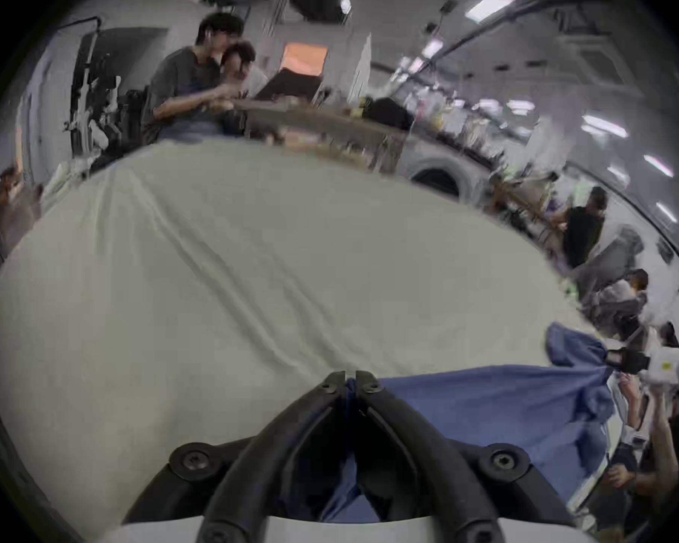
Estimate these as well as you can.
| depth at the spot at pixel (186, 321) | 17.8 cm |
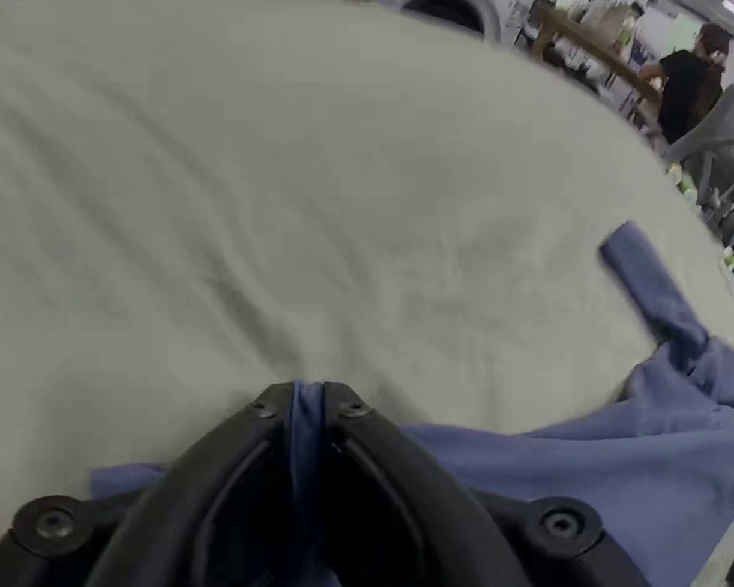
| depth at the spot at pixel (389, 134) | 25.5 cm |
